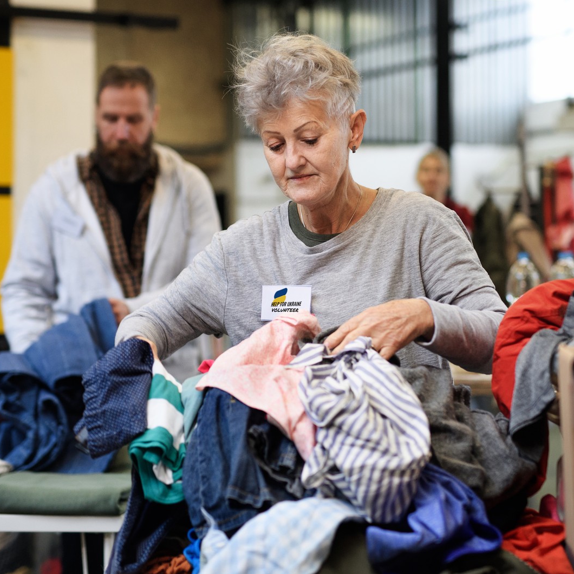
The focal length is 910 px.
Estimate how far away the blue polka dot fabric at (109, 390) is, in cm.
147.9
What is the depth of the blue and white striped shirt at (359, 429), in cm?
121.2
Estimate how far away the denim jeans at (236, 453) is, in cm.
129.8
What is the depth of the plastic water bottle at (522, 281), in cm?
457.8
